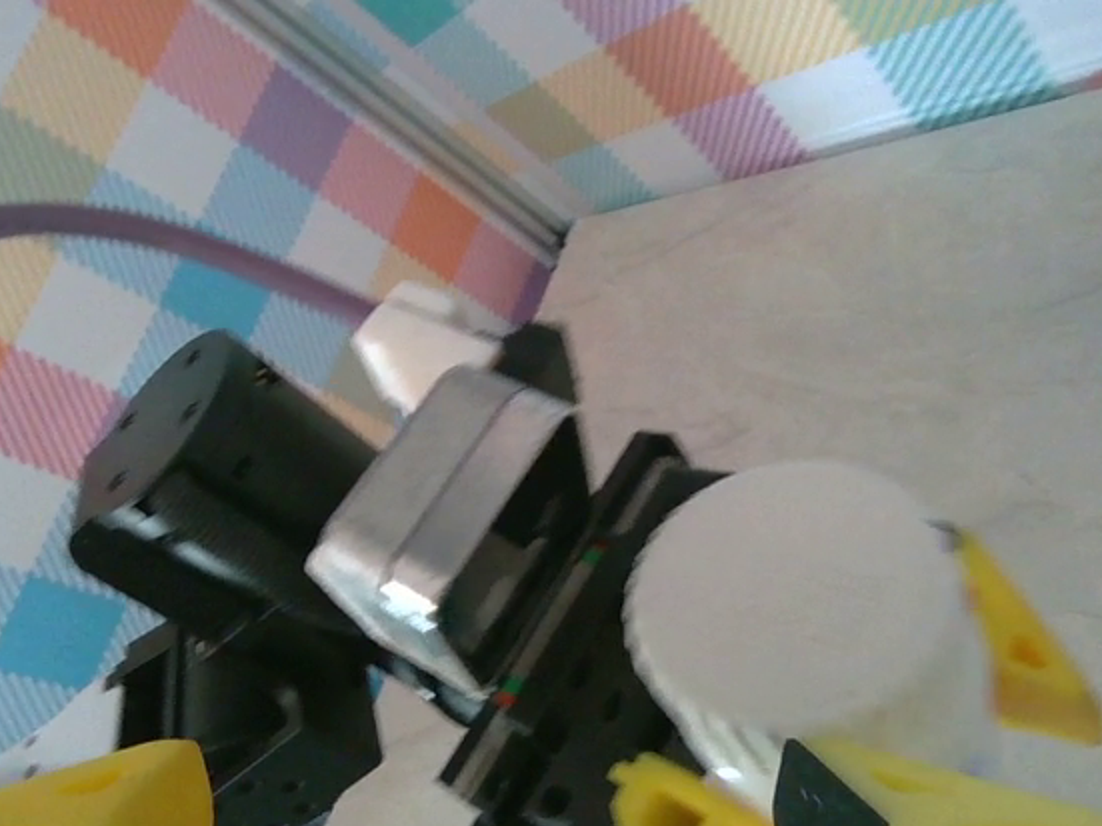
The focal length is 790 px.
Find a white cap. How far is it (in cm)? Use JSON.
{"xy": [795, 609], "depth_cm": 9.5}
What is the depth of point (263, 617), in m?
0.213
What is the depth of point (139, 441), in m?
0.192
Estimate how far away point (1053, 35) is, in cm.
46.2
